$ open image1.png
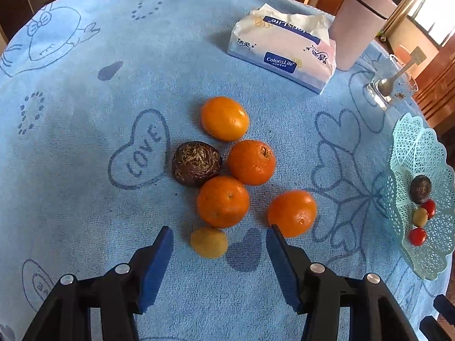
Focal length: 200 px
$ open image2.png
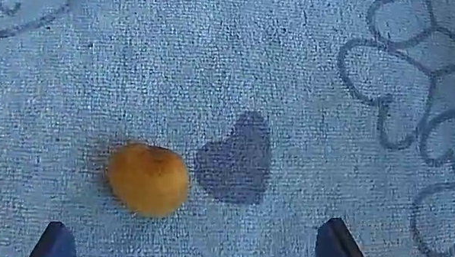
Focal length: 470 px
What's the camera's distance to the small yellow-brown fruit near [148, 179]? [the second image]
The camera sees the small yellow-brown fruit near [148, 179] at a depth of 155 mm.
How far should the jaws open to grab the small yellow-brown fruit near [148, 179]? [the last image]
Measured across, the small yellow-brown fruit near [148, 179] comes to 30 mm.
